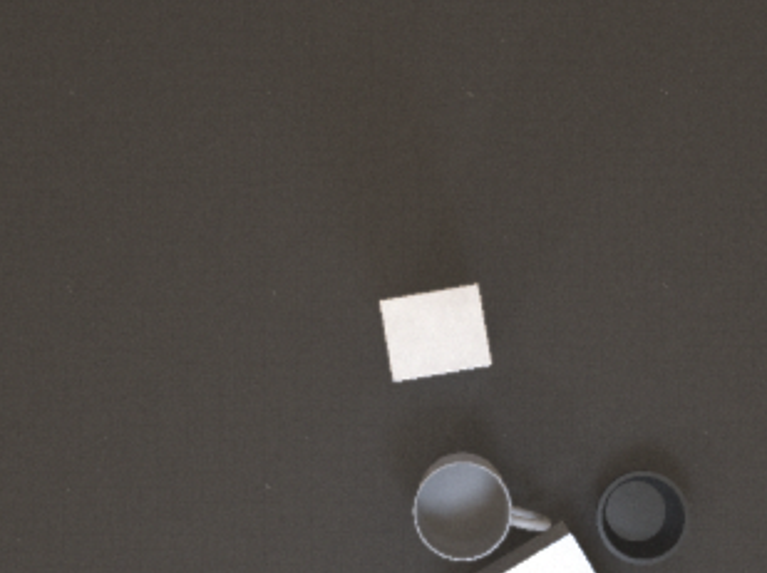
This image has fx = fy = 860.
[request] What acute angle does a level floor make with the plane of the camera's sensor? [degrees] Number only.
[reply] 6
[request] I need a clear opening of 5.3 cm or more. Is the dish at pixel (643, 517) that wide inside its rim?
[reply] Yep
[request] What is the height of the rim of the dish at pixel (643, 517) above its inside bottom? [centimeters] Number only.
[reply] 3.4
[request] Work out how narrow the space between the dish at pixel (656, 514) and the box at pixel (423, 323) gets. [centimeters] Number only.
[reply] 16.7
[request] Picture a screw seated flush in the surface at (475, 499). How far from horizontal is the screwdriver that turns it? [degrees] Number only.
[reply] 90
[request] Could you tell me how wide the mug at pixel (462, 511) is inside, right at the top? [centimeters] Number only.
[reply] 8.6
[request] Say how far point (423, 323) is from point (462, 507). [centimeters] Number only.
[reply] 25.2
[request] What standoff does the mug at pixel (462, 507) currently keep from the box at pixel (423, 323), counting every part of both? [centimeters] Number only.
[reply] 8.5
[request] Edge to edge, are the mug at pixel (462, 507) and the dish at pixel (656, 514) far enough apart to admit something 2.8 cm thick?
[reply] Yep
